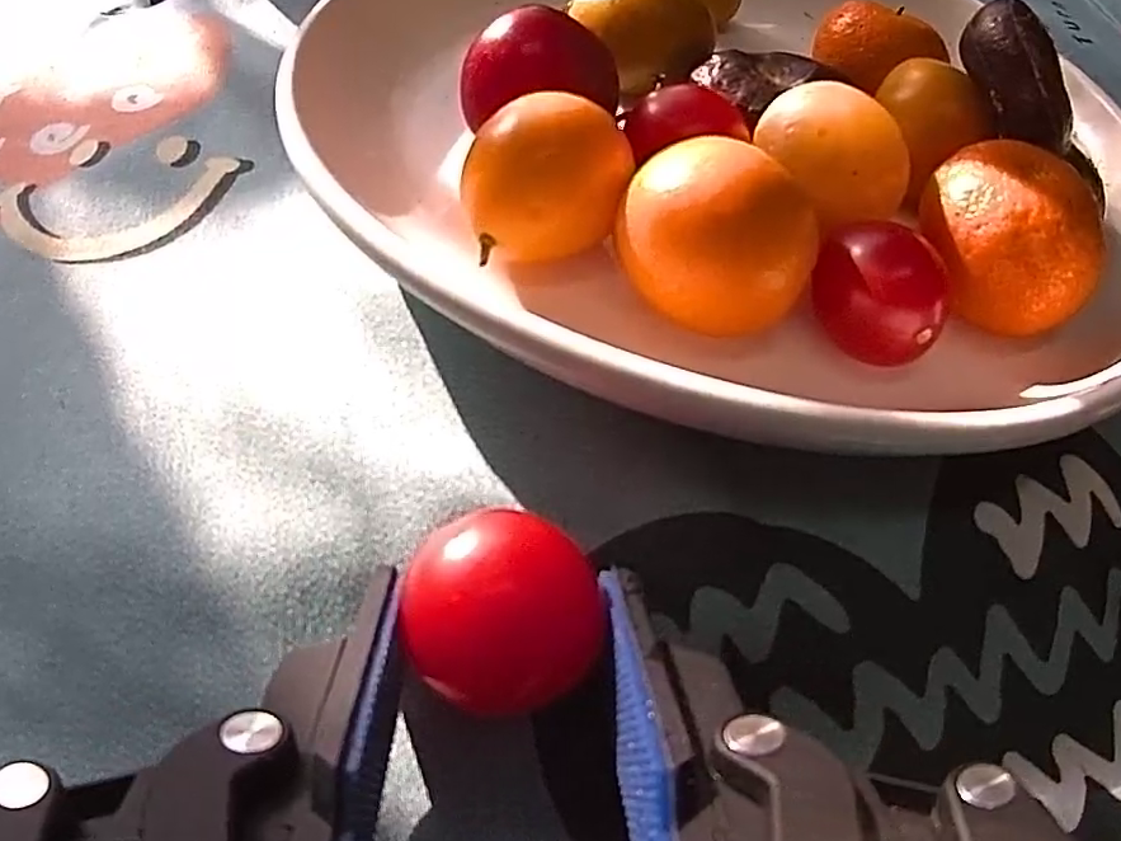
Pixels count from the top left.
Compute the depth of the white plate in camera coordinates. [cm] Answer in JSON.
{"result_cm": 19.0}
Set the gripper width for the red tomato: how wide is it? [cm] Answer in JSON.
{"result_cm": 2.9}
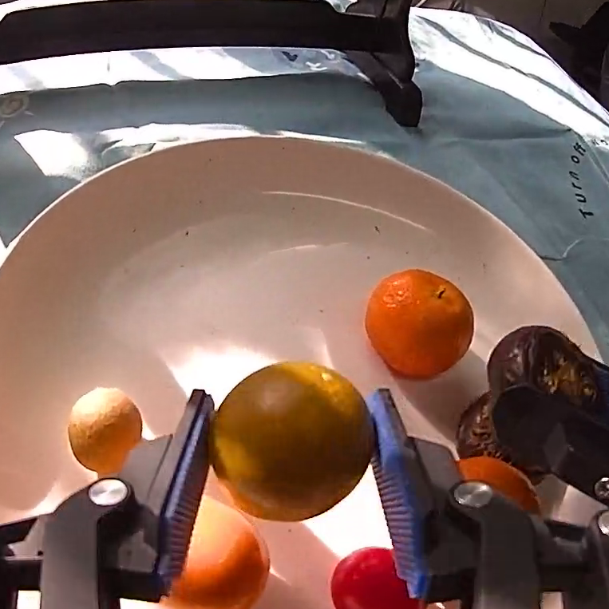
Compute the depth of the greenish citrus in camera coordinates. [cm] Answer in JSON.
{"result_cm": 10.3}
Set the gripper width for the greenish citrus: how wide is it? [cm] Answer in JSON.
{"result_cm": 3.8}
